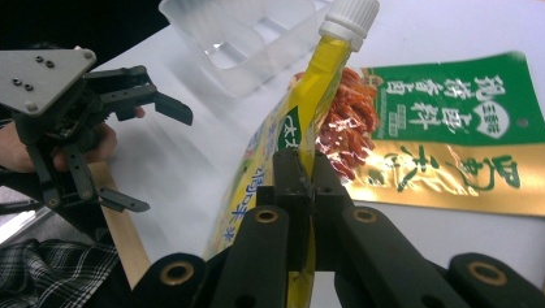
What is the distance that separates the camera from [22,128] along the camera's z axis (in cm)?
21.3

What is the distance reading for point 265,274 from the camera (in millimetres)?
52

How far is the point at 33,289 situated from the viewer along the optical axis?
1.099 ft

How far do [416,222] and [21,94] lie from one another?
0.991 feet

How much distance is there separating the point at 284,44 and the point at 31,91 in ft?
0.79

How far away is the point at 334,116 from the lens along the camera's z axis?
28.7 centimetres

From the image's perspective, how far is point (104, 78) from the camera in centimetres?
25.5

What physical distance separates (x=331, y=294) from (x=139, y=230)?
0.20 m

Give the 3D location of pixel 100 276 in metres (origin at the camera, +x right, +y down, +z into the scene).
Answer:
(-0.203, 0.145, 0.332)

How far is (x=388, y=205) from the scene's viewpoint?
23.4 centimetres

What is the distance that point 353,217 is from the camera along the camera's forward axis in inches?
2.76

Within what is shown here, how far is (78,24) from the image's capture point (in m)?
1.06

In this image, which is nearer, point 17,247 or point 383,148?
point 383,148

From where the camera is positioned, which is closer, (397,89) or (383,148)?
(383,148)

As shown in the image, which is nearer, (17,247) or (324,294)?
(324,294)

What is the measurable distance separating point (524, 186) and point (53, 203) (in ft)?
1.17

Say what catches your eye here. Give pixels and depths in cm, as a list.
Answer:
- white cap [351,16]: 9.9 cm

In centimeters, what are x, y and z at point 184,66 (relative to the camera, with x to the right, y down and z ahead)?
(-13.2, -13.1, 42.3)
